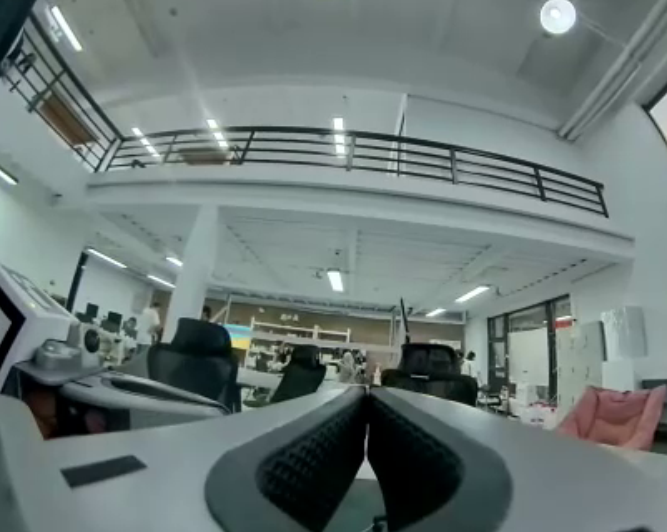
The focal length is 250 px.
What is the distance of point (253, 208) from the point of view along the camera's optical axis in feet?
8.427

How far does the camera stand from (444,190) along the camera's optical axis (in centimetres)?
238.9

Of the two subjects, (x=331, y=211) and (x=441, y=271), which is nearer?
(x=331, y=211)

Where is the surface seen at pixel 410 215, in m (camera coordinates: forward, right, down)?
(2.393, 0.754, -0.508)

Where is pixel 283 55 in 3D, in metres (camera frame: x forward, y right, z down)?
(3.398, -0.908, -3.390)

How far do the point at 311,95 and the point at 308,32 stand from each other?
1.221m

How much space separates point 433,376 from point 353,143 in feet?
9.016

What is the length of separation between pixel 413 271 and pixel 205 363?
142.48 inches

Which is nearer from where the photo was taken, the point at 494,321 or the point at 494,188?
the point at 494,188

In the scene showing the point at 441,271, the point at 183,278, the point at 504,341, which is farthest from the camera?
the point at 504,341

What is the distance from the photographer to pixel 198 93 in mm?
4131

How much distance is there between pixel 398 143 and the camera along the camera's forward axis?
2996 mm

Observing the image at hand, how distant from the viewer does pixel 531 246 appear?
238.4 cm

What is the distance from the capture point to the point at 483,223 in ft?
7.599

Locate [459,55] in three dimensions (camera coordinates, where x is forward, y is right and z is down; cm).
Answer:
(302.7, 192.9, -343.8)

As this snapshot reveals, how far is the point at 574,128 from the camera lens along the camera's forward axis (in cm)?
265.2

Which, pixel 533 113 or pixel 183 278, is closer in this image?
pixel 183 278

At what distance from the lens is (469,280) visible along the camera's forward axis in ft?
13.065

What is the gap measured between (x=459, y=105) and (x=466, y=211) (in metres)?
2.321

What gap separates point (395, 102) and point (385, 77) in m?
0.903

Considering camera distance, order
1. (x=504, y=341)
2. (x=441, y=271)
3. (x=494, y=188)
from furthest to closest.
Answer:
(x=504, y=341) → (x=441, y=271) → (x=494, y=188)

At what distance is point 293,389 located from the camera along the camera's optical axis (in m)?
1.720

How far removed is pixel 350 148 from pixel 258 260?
2609 millimetres
